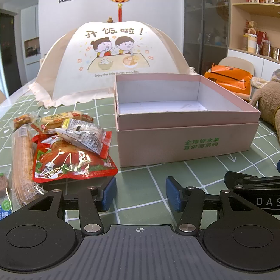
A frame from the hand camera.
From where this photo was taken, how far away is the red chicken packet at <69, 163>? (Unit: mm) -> 167 mm.
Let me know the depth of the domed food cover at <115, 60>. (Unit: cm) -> 40.8 cm.
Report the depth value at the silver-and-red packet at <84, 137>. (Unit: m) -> 0.196 m.
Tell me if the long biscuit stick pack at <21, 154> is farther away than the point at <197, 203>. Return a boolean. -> True
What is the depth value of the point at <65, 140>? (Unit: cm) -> 19.8 cm.
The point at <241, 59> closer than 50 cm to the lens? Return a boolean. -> False
